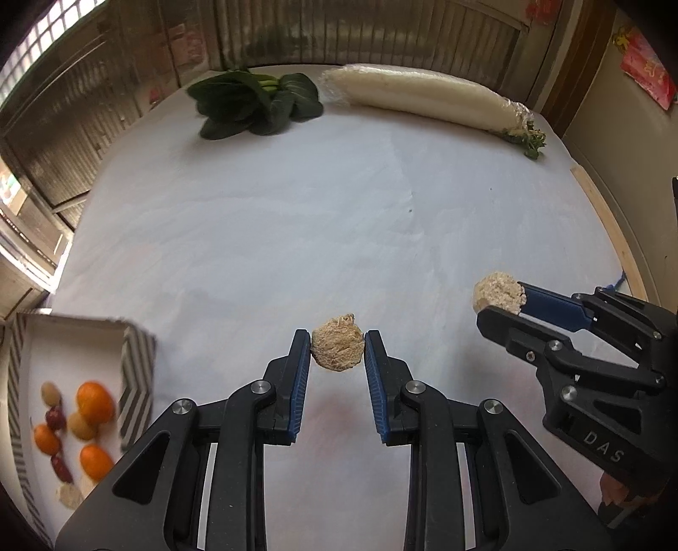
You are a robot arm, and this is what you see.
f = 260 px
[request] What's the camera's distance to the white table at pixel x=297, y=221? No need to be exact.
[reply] 8 inches
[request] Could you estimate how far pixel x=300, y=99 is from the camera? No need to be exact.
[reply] 11 inches
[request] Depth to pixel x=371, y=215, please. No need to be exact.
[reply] 8 inches
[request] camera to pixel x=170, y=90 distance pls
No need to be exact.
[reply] 14 inches
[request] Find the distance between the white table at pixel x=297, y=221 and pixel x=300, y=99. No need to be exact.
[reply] 7 inches
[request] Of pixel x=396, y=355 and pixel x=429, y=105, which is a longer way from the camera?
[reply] pixel x=429, y=105
